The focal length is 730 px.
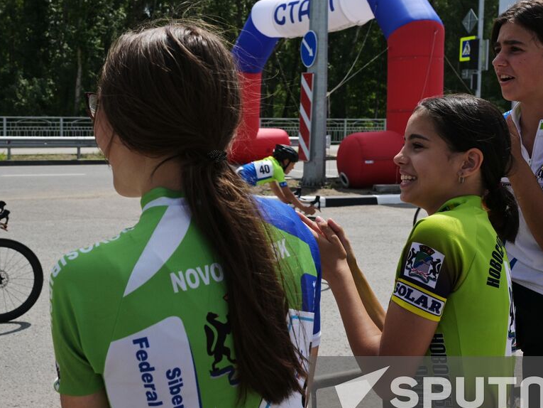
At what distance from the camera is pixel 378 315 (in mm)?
2044

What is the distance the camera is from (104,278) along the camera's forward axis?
1146 mm

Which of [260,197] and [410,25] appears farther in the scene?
[410,25]

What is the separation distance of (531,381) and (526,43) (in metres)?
1.11

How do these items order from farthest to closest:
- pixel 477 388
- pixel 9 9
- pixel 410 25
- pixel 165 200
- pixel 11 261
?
pixel 9 9, pixel 410 25, pixel 11 261, pixel 477 388, pixel 165 200

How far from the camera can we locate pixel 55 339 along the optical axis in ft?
3.85

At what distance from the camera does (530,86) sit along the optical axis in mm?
2269

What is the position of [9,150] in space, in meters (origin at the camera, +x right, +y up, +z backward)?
(-8.01, 1.64, -22.25)

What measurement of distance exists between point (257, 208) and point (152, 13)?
130ft

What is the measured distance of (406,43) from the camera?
1354cm

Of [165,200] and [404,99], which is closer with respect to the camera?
[165,200]

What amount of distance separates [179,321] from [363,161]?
45.4 feet

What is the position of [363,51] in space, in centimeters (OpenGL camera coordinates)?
(548, 904, -4304)

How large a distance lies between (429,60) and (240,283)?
13.1m

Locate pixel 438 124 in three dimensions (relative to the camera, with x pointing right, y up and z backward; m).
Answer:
(0.43, 0.21, -1.89)

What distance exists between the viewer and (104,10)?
36.8m

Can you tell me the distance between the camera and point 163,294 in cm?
119

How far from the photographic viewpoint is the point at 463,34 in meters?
43.8

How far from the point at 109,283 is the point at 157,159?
27 cm

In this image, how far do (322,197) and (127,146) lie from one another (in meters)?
11.6

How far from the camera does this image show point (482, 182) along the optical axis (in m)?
1.94

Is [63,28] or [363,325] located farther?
[63,28]

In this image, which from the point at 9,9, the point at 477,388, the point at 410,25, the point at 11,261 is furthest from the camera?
the point at 9,9
